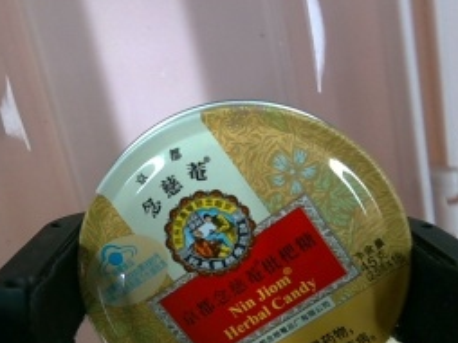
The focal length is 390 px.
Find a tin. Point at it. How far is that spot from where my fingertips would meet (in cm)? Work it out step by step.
Where the fingertips would meet: pixel (230, 233), depth ≈ 11.2 cm
Tin: pixel (242, 257), depth ≈ 7.1 cm
Forward = object depth - fingertip depth = 7.1 - 11.2 = -4.1 cm
Right of the fingertips ≈ -0.1 cm
Down from the fingertips ≈ 0.2 cm
Total distance = √(forward² + right² + down²) = √((-4.1)² + (-0.1)² + 0.2²) = 4.1 cm
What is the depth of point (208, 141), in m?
0.07
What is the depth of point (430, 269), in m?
0.07
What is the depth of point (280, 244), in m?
0.07
